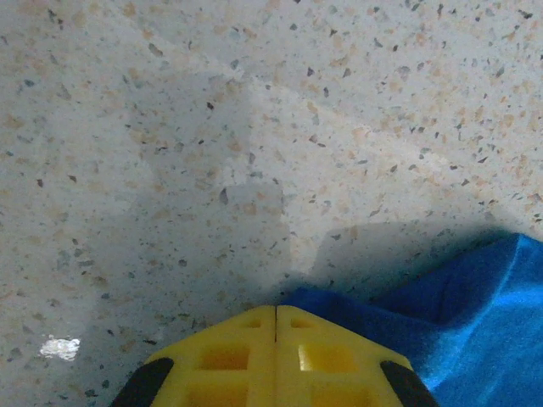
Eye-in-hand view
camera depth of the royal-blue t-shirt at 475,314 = 0.10m.
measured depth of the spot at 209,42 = 0.08m.
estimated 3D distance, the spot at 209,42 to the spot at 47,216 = 0.06m.
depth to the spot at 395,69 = 0.09m.
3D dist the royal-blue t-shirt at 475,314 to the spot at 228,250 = 0.08m.
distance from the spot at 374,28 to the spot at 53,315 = 0.11m.
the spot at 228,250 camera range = 0.09m.
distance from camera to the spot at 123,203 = 0.08m.
